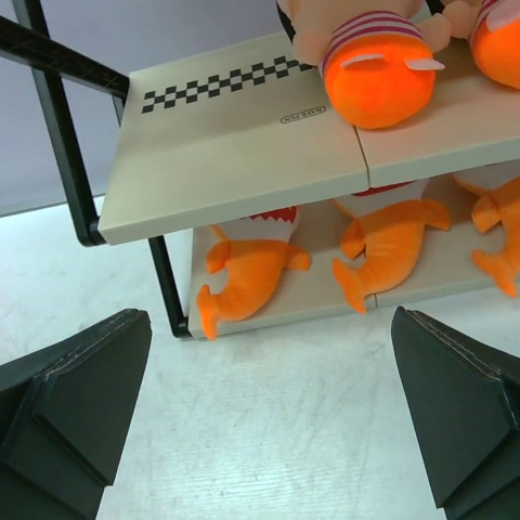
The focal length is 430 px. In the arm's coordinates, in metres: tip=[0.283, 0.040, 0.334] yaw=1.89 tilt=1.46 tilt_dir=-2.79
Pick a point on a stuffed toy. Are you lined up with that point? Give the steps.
Stuffed toy: pixel (255, 251)
Where the gripper would land, going straight down: (358, 460)
Gap right in the image ≈ -0.087 m
Gap up in the image ≈ 0.212 m
Image right, in the arm's axes = (cos(yaw), sin(yaw)) = (cos(1.89), sin(1.89)) = (-0.314, 0.949)
Image up, in the arm's axes = (-sin(yaw), cos(yaw)) = (-0.949, -0.314)
Move = gap right × image right + gap up × image up = -0.087 × (-0.314, 0.949) + 0.212 × (-0.949, -0.314) = (-0.174, -0.149) m
Goal = tip + move = (0.283, 0.040) + (-0.174, -0.149) = (0.109, -0.109) m
Length of the move = √((-0.174)² + (-0.149)²) = 0.229 m
Lined up (within 0.02 m)? 0.229 ≥ 0.02, so no
